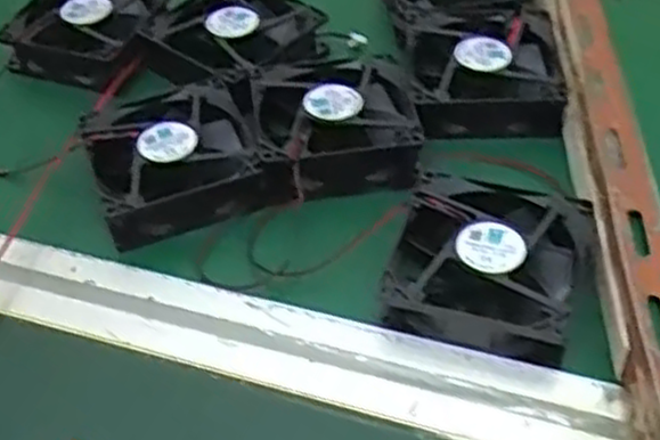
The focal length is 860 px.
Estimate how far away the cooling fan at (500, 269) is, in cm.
38.0
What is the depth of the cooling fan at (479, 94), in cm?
46.4
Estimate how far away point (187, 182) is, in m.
0.424
